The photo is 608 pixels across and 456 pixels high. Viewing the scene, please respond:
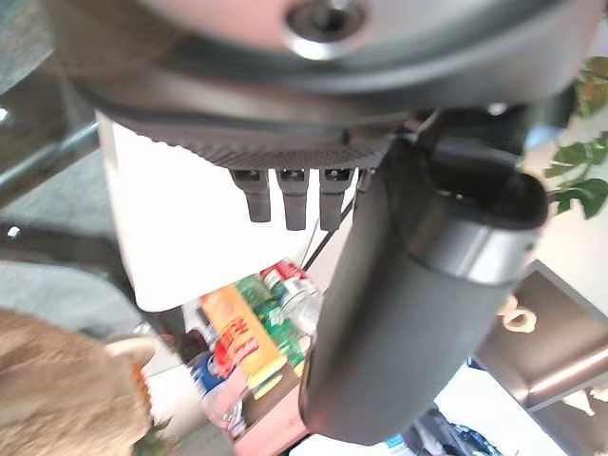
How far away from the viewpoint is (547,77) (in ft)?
0.145

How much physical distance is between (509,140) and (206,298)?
1.712 ft

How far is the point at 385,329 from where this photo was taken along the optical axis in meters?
0.070

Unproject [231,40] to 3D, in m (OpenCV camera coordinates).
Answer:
(-0.014, -0.031, 0.044)

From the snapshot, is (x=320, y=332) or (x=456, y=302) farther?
(x=320, y=332)

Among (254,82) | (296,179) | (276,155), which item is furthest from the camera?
(296,179)

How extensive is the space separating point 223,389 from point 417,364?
1.831ft

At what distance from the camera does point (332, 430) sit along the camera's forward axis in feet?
0.358

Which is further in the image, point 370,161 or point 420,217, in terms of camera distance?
point 370,161

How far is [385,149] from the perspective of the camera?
0.072 meters

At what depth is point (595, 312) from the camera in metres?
1.033

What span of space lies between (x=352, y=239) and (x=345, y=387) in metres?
0.047

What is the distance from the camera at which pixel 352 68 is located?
46 mm

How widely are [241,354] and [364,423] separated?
0.392 m

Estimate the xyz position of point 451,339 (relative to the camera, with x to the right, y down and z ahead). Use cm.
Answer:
(3.0, 2.2, 6.6)

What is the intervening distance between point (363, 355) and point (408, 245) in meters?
0.037

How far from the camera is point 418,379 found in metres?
0.077

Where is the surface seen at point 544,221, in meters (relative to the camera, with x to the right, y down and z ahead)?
(0.041, -0.004, 0.053)

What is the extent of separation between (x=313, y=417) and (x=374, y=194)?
9.4 centimetres

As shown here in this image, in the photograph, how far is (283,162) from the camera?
0.280 ft

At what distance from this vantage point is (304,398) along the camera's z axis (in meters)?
0.118

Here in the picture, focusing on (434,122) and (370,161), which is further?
(370,161)

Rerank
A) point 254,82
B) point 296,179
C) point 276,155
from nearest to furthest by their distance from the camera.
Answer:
1. point 254,82
2. point 276,155
3. point 296,179
